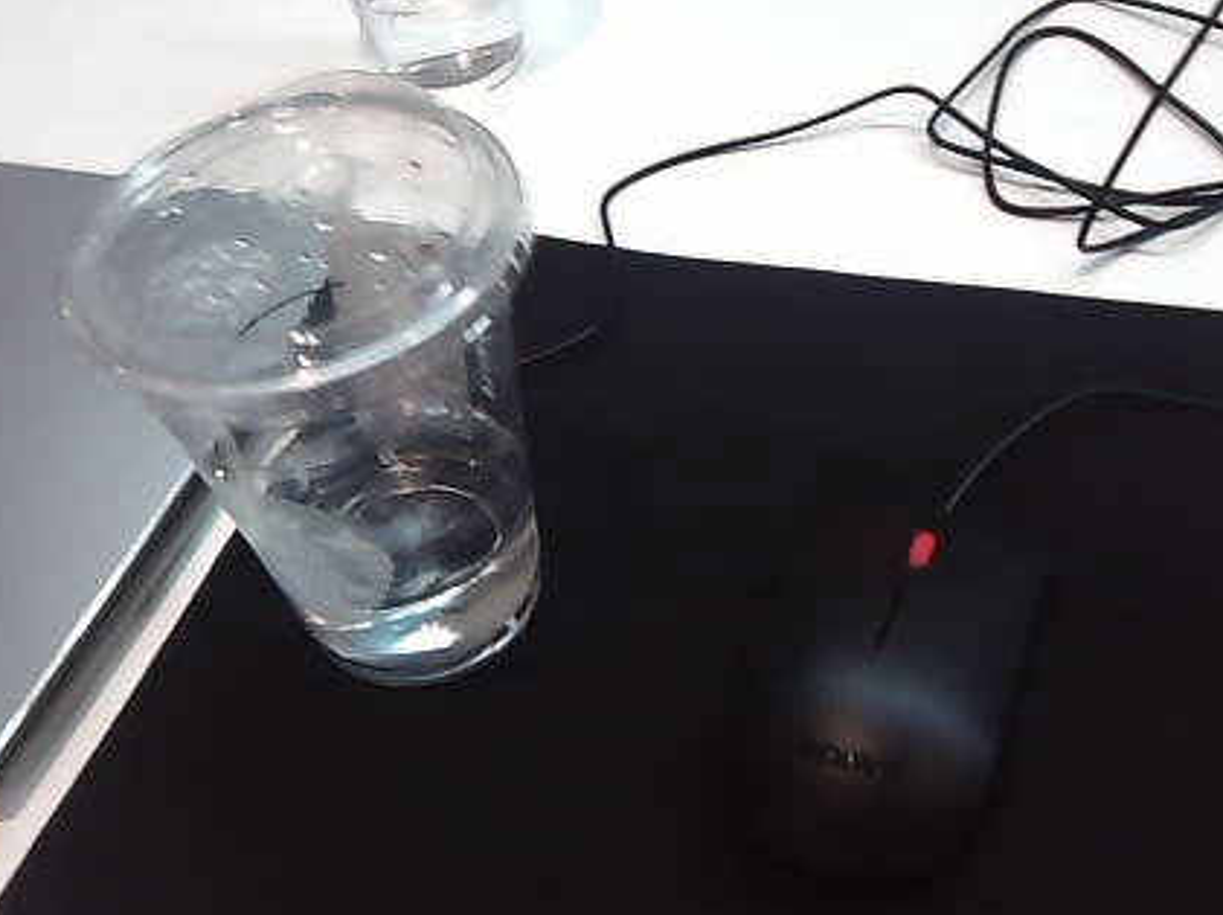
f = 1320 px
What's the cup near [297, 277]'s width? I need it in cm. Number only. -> 8.4
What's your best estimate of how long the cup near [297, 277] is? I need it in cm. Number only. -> 12.7
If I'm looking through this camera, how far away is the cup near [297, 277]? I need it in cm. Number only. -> 26.9
